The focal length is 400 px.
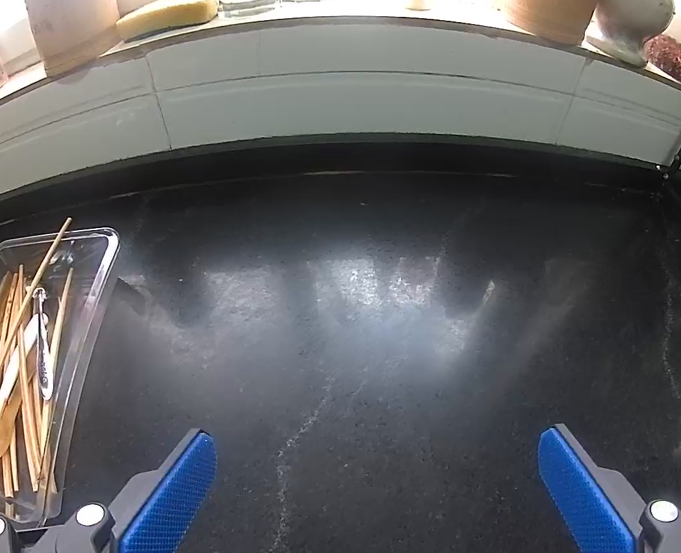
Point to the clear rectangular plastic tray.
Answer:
(102, 260)

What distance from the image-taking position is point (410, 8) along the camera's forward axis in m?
0.329

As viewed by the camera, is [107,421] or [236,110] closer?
[107,421]

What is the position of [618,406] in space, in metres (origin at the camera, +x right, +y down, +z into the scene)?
(0.232, 0.104, 0.261)

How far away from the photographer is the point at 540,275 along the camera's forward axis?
34.5 centimetres

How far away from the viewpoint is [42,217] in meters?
0.422

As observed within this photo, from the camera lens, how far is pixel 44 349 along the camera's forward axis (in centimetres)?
27.7

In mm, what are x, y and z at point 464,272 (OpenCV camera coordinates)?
(111, -5, 347)

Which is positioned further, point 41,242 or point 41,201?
point 41,201

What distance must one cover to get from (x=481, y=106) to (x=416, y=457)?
13.93 inches

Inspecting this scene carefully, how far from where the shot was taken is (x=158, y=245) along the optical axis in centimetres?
37.5

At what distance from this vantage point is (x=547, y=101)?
37.4 cm

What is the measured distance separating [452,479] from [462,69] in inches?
14.65

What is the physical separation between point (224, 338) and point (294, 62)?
26.2 centimetres

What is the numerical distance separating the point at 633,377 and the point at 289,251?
336mm

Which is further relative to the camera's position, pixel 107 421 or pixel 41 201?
pixel 41 201

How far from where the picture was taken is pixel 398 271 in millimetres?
347

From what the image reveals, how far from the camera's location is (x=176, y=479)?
0.277 ft
